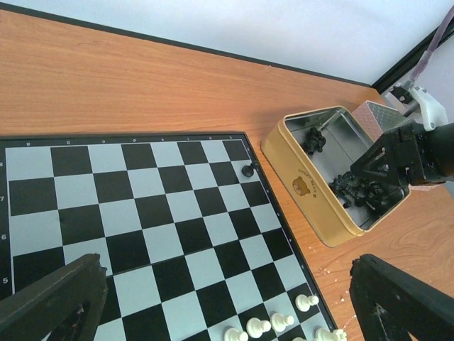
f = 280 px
From the wrist camera view, is the board at (191,237) on the gripper's left side? Yes
If the hand keeps moving straight where it points, how far until the fingertips are level with the board at (191,237), in centimetres? 14.5
